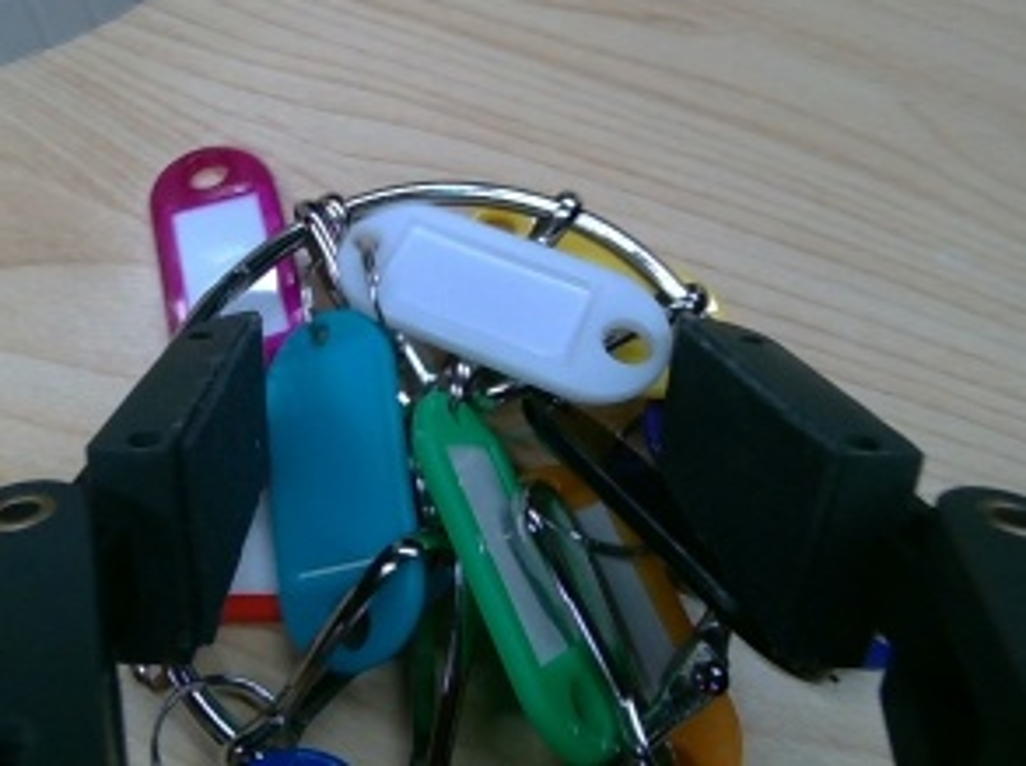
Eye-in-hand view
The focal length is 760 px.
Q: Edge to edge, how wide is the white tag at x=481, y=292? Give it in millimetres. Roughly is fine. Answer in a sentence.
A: It's about 18 millimetres across.
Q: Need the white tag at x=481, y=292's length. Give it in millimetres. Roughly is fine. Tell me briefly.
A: 44 millimetres end to end.
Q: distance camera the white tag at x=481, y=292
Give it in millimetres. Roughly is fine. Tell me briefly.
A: Maybe 104 millimetres.
